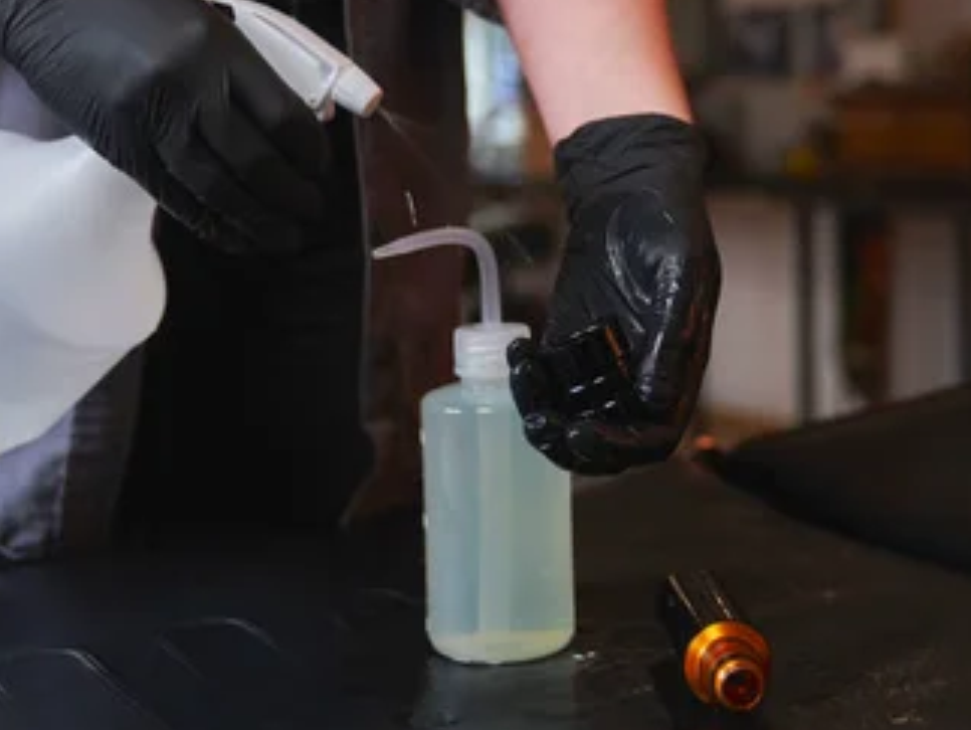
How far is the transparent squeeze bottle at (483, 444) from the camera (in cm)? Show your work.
Endpoints: (453, 225), (513, 663)
Real size ≈ 16.4 cm
Size in pixels = √((513 - 453)² + (663 - 225)²) = 442 px
Focal length ≈ 1660 px
Distance from the camera = focal length · real size / size in pixels = 1660 · 16.4 / 442 = 61.6 cm
